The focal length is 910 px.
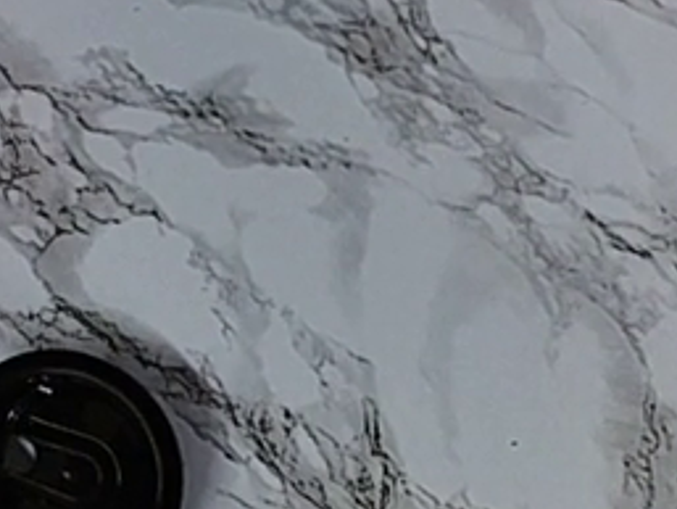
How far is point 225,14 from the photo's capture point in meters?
0.362

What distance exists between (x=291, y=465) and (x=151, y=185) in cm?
11.9

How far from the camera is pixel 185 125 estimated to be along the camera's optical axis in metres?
0.353

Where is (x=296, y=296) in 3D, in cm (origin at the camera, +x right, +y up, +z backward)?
(-1.6, -1.6, -33.7)

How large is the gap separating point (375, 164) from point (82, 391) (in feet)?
0.452

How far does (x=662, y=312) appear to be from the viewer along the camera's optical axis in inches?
12.88

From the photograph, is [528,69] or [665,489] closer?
[665,489]

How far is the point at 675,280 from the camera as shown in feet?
1.079

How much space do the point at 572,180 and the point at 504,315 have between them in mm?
58

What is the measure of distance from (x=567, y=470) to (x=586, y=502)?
0.045 ft

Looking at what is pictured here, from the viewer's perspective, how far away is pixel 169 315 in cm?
33.8

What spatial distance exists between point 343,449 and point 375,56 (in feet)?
0.498

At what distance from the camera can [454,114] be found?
347 millimetres

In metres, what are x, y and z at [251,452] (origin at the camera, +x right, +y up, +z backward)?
(-0.032, -0.072, -0.327)

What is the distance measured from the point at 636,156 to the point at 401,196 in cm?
9.3

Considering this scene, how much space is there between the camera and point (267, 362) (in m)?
0.333

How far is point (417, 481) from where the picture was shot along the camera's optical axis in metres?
0.321

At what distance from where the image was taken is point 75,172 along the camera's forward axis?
0.352m

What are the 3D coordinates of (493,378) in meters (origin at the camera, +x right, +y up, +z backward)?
(0.056, -0.045, -0.327)
